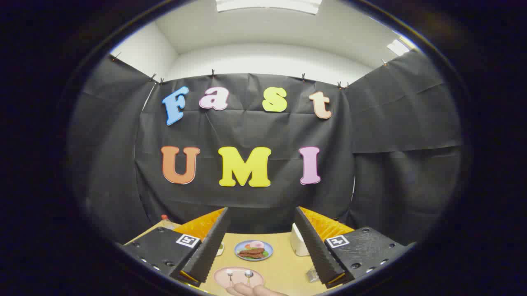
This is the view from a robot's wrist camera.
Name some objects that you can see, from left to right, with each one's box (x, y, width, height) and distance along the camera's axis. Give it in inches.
black curtain: [135, 74, 219, 159]; 36.7 in
orange letter U: [161, 146, 39, 39]; 30.4 in
yellow letter M: [218, 147, 53, 40]; 34.7 in
white box: [290, 223, 19, 33]; 18.7 in

